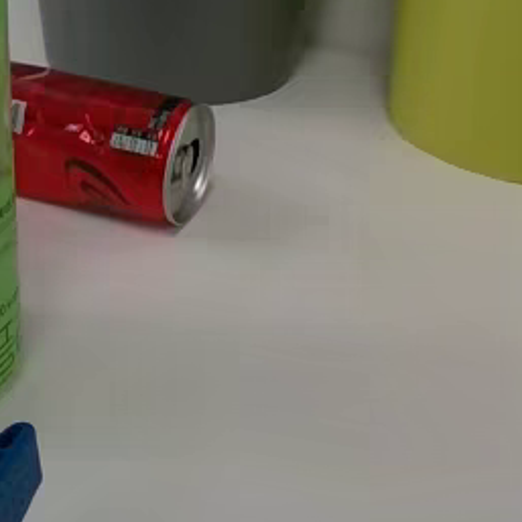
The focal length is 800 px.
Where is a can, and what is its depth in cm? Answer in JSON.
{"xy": [63, 139], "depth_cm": 31.8}
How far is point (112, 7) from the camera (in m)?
0.431
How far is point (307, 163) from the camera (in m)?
0.416
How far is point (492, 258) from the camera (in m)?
0.353
